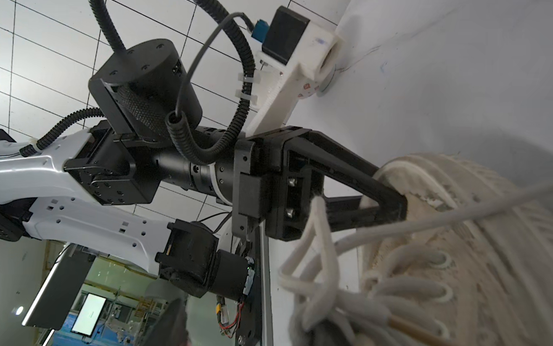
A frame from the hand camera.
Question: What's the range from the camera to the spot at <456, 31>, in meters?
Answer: Roughly 0.237 meters.

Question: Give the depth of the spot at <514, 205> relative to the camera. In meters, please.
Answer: I'd estimate 0.122 meters.

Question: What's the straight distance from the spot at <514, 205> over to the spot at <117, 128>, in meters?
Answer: About 0.245 meters apart.

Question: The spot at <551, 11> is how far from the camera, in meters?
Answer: Depth: 0.172 meters.

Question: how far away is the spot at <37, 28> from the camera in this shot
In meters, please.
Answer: 0.528 meters, roughly.

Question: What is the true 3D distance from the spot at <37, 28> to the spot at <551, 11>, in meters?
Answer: Approximately 0.780 meters.

